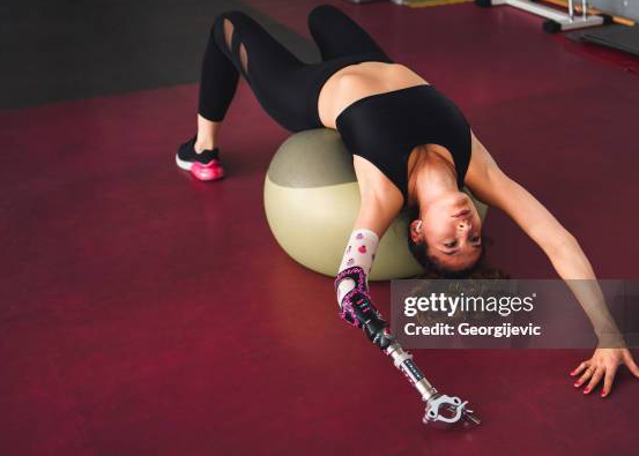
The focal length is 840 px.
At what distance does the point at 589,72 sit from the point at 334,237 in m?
2.16

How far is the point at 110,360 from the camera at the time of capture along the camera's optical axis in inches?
80.8

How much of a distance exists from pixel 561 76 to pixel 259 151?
4.95ft

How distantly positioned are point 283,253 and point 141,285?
1.40 ft

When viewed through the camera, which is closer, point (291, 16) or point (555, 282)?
point (555, 282)

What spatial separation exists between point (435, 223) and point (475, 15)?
3.19 m

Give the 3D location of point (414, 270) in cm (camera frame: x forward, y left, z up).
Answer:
(226, -25, -11)

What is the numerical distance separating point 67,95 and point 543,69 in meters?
2.16

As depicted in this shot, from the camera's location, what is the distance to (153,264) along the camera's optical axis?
2.45 metres

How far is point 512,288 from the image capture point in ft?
7.11

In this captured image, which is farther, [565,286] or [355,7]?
[355,7]

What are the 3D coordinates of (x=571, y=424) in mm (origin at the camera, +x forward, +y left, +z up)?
(1807, -541, -422)

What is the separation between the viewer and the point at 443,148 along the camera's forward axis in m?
2.11

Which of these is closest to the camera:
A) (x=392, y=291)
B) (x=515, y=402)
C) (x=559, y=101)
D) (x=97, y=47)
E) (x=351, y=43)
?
(x=515, y=402)

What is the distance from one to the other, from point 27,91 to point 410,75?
84.0 inches

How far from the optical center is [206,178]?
9.60ft

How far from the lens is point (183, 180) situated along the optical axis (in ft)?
9.69

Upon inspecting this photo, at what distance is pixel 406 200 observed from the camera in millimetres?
2067

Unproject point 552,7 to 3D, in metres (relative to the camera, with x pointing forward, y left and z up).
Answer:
(4.82, -1.33, 1.26)

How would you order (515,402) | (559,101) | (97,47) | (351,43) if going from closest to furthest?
(515,402) < (351,43) < (559,101) < (97,47)

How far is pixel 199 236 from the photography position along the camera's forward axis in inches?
102

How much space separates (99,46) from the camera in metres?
4.36

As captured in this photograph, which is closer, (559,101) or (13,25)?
(559,101)
